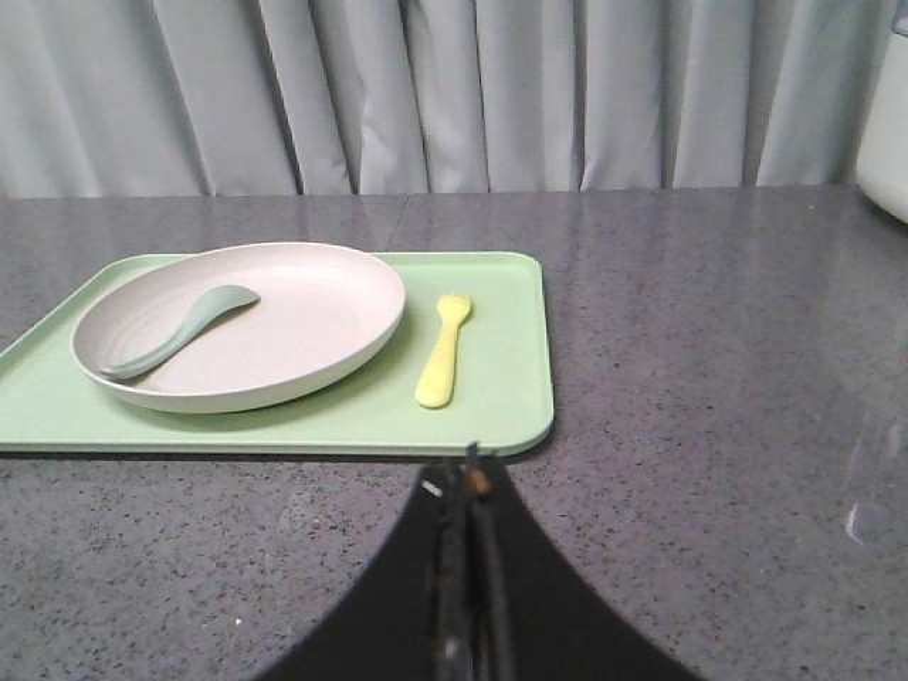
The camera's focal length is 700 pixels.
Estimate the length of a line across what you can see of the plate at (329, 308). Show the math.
Real size ≈ 21.5 cm
Opposite edges: (75, 355), (404, 301)
Apparent size = √((404 − 75)² + (355 − 301)²) = 333 px
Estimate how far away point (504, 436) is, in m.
0.396
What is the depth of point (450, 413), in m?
0.418
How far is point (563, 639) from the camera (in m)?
0.067
